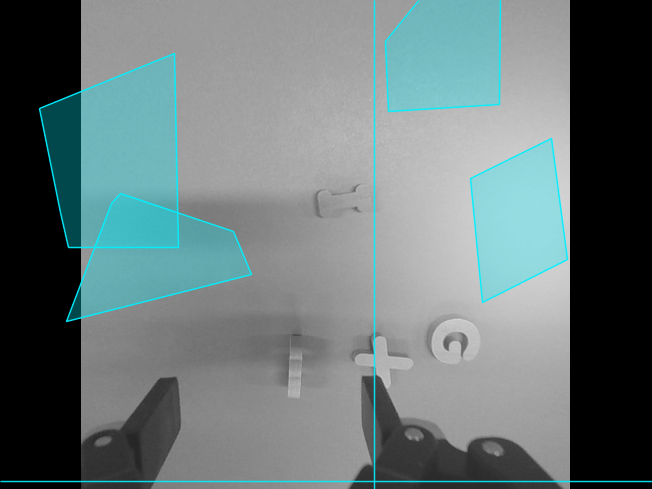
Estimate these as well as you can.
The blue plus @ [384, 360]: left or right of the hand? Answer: right
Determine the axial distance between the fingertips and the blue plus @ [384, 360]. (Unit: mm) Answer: 87 millimeters
